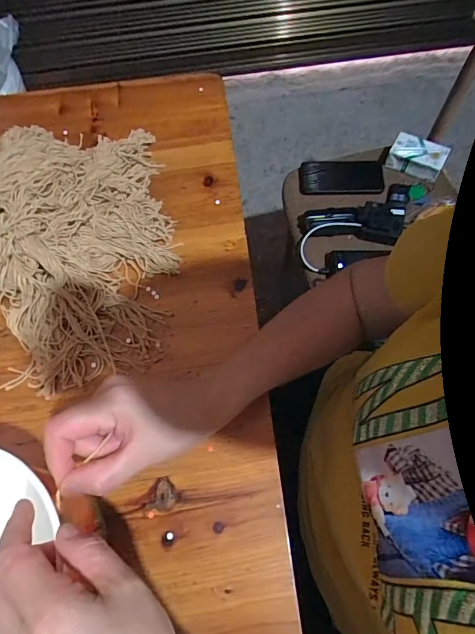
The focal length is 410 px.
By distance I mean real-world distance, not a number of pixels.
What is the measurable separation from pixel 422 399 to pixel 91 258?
0.36 m

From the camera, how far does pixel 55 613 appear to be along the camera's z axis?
191mm

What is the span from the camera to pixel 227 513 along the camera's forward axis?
37.2cm

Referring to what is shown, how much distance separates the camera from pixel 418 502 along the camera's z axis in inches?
10.56

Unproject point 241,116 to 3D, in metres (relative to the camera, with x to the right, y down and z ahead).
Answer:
(0.016, -0.711, 1.440)

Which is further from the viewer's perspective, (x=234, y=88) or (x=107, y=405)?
(x=234, y=88)

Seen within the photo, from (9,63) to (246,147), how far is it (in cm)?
72.1

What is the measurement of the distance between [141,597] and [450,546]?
0.588ft

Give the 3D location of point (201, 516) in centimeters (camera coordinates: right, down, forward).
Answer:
(-3.3, 18.3, 37.2)

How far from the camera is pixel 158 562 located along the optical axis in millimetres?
359

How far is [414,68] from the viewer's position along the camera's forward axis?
60.13 inches

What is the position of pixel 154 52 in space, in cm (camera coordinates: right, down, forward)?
(-30.8, -97.9, 150.0)

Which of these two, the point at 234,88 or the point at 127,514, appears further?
the point at 234,88

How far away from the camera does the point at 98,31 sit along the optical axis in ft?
4.62

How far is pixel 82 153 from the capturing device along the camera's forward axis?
511 millimetres

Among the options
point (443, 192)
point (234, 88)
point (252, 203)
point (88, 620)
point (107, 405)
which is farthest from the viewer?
point (234, 88)

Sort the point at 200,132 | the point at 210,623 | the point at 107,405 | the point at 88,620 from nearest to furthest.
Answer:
the point at 88,620 → the point at 107,405 → the point at 210,623 → the point at 200,132

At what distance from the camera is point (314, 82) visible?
1535 mm

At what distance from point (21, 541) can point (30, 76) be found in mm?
1742

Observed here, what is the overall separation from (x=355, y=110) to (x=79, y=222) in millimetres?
1334

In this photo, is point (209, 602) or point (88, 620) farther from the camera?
point (209, 602)

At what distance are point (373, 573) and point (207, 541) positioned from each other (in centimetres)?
14.1

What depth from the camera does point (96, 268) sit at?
1.473 ft
